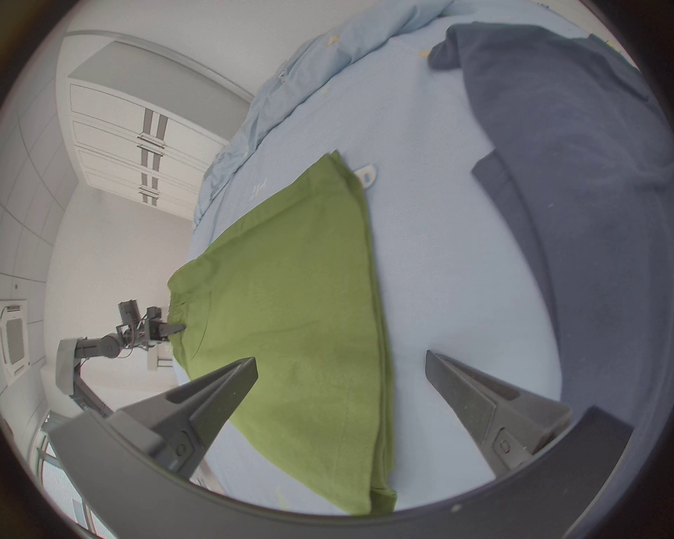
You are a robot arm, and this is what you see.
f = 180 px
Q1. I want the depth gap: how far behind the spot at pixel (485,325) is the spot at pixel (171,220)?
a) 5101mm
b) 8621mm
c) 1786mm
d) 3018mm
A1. c

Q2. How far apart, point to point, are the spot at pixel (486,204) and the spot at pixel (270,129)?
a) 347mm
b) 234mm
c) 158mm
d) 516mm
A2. d

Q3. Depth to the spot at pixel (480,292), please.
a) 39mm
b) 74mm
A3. b

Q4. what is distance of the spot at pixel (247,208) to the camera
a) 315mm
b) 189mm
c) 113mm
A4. a

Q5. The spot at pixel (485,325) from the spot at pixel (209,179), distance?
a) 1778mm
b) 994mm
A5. b

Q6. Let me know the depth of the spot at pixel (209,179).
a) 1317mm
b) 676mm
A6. b

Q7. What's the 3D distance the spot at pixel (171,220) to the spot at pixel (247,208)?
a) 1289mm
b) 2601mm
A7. b

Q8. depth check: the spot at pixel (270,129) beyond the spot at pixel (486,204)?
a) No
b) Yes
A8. b

